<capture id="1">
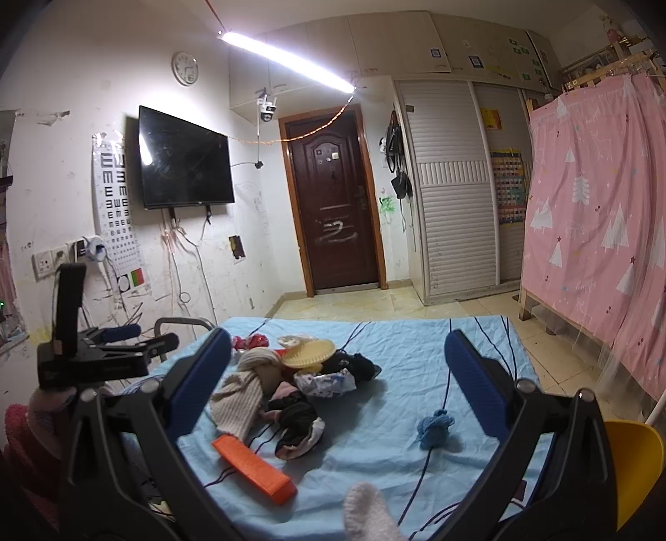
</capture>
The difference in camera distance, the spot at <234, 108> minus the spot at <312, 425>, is 1.72 metres.
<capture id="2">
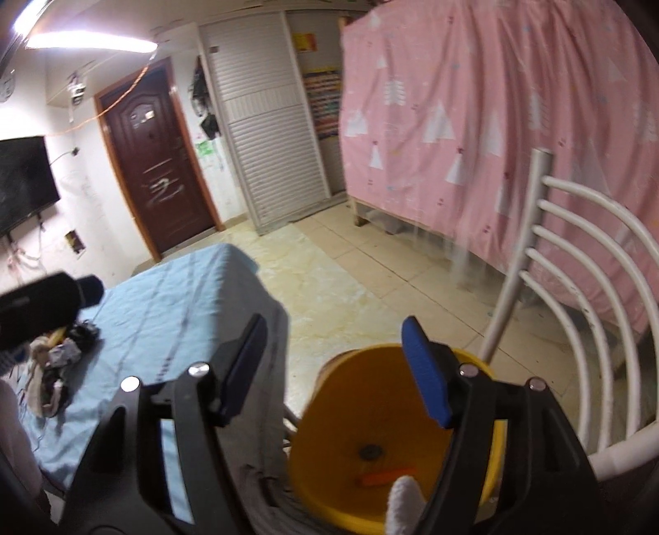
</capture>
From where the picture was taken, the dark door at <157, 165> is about 2.02 metres away.
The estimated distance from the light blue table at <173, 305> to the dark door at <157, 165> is 2.62 metres.
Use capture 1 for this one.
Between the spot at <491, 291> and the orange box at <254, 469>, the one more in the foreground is the orange box at <254, 469>.
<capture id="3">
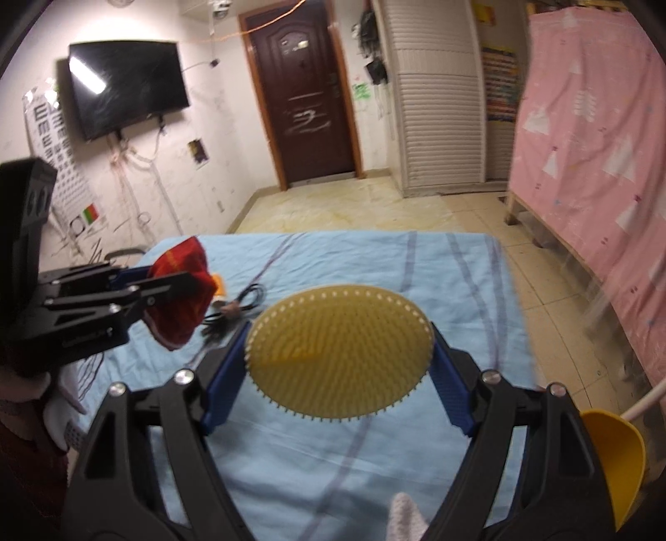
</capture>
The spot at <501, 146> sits 1.73 metres from the camera.
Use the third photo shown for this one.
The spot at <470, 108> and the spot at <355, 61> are 1.12 metres apart.
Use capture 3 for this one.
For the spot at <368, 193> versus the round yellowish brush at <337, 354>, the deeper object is the spot at <368, 193>.
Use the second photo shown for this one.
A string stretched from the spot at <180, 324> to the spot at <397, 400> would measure 0.33 metres.
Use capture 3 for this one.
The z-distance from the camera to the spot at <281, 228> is 1.99 metres.
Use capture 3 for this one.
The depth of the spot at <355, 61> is 1.83 metres.
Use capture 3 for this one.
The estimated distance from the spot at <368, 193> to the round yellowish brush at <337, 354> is 2.25 metres.
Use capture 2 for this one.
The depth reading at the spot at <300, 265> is 1.68 metres.
